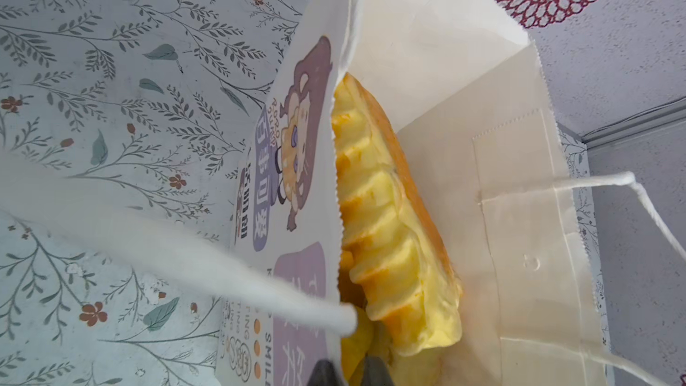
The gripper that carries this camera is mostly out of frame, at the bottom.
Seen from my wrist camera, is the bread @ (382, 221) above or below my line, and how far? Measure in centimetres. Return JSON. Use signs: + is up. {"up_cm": 1.9}
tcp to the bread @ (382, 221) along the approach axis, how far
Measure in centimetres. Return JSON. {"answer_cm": 5.5}
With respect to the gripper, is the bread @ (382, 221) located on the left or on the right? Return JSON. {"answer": "right"}
